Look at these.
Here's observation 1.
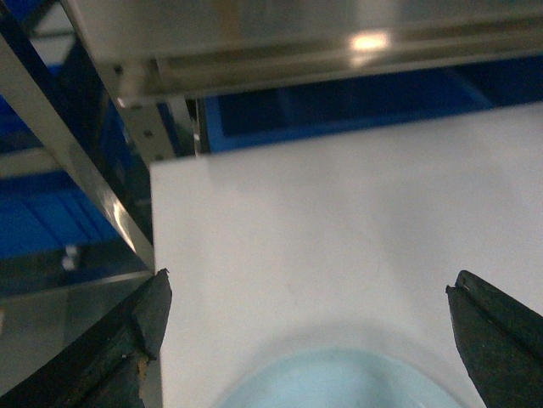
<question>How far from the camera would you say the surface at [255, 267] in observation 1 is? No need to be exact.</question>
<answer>26 centimetres</answer>
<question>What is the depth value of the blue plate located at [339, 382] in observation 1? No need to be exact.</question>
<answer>21 centimetres</answer>
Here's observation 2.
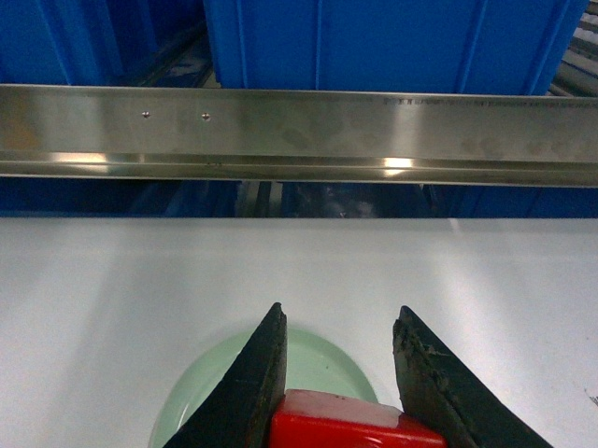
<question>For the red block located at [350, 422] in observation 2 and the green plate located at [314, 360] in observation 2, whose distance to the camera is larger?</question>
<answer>The green plate</answer>
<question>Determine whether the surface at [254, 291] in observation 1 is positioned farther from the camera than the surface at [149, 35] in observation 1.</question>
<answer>Yes</answer>
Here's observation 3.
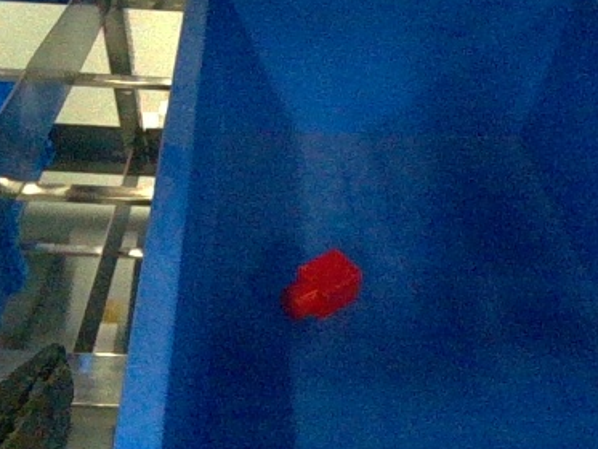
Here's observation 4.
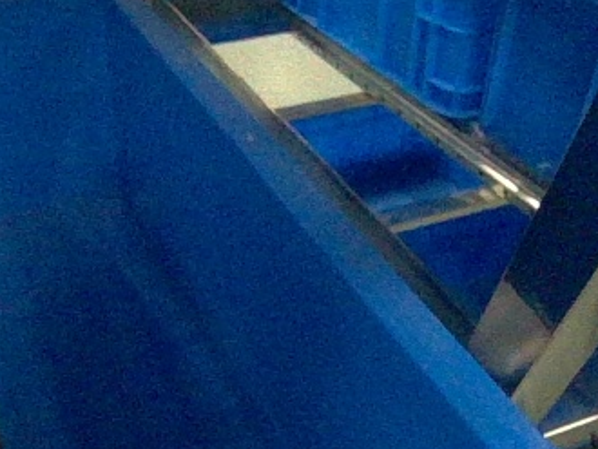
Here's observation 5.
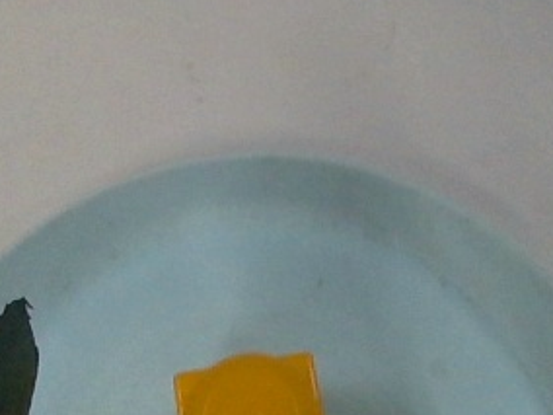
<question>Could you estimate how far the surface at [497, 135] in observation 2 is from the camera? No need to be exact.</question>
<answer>37 centimetres</answer>
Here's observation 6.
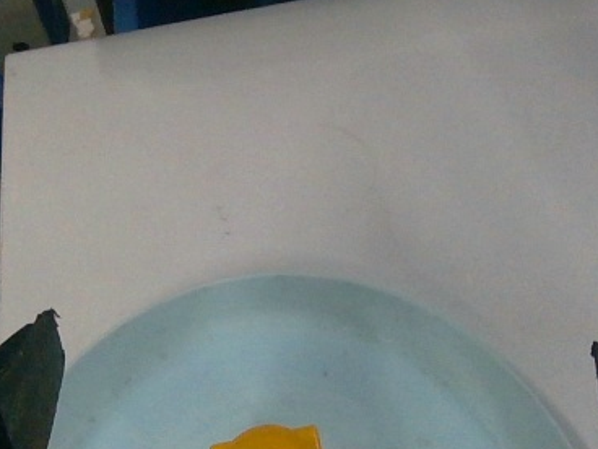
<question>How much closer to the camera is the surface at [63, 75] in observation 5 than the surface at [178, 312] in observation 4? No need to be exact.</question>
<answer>23 centimetres</answer>
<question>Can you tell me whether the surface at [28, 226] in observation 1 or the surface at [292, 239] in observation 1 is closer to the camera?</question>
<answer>The surface at [292, 239] in observation 1</answer>
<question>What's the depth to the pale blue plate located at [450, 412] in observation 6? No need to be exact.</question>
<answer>22 centimetres</answer>
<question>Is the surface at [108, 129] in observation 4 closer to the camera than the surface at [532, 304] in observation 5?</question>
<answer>No</answer>
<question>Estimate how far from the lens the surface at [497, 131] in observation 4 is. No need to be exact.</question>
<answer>68 centimetres</answer>
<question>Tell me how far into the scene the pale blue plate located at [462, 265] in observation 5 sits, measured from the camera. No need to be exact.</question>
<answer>21 centimetres</answer>
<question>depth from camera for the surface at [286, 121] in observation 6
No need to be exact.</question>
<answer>31 centimetres</answer>
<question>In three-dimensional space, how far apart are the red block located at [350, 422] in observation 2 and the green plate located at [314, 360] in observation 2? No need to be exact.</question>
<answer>29 centimetres</answer>
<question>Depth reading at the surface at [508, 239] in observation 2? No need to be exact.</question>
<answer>47 centimetres</answer>
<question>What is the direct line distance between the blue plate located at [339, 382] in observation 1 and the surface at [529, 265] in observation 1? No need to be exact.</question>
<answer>18 centimetres</answer>
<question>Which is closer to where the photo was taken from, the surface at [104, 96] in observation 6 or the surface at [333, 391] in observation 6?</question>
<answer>The surface at [333, 391] in observation 6</answer>
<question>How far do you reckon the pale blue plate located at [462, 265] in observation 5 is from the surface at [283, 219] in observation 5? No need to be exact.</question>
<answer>5 centimetres</answer>
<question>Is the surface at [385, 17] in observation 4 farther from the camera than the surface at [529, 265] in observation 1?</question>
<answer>Yes</answer>
